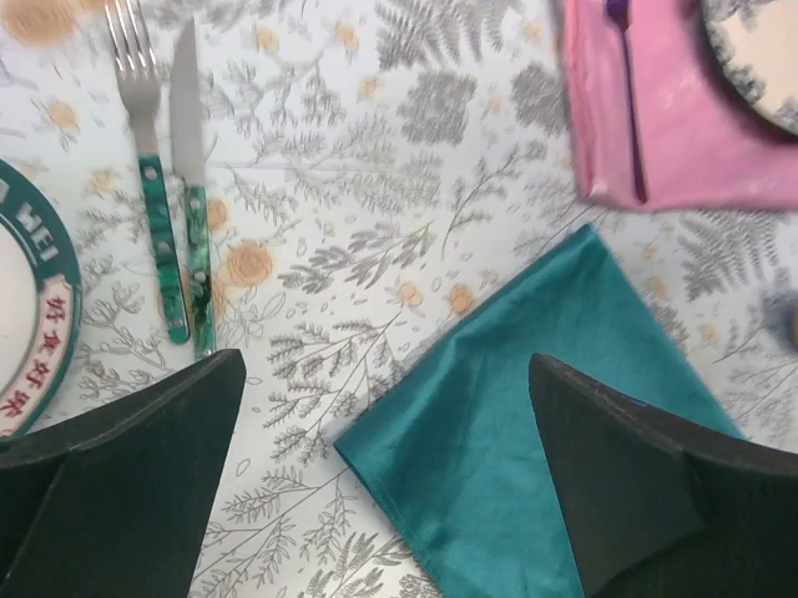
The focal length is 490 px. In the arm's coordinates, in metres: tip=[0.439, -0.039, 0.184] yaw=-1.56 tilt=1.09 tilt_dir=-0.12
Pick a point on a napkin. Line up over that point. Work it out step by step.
Napkin: pixel (447, 451)
Going straight down, the gripper lands at: (321, 382)
Error right in the picture ~ 0.082 m
Error up in the picture ~ -0.043 m
Picture right, in the arm's axes = (cos(yaw), sin(yaw)) = (cos(-1.56), sin(-1.56)) = (0.011, -1.000)
Picture up, in the arm's axes = (-sin(yaw), cos(yaw)) = (1.000, 0.011)
Move = error right * picture right + error up * picture up = 0.082 * (0.011, -1.000) + (-0.043) * (1.000, 0.011) = (-0.042, -0.082) m
Target = tip + move = (0.439, -0.039) + (-0.042, -0.082) = (0.397, -0.121) m
Distance to move = sqrt((-0.042)**2 + (-0.082)**2) = 0.092 m
Already lined up (within 0.02 m)? 0.092 >= 0.02, so no
